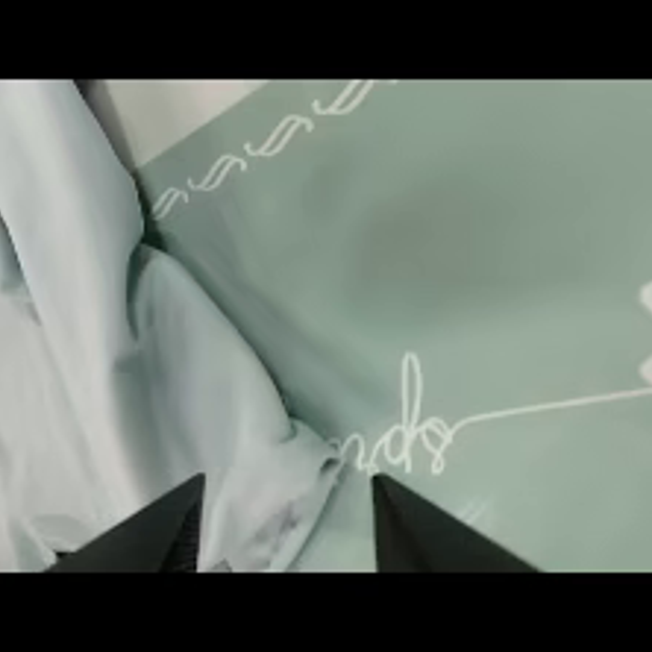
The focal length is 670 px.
Between point column 80, row 130 and point column 627, row 365, which is nearer the lens?
=> Point column 627, row 365.
Please tell me the depth of point column 271, row 415 as seen from the camera. Use centimetres.
=> Around 28cm.
Determine whether point column 127, row 101 is located at a distance greater than 20cm from the camera.
=> Yep.
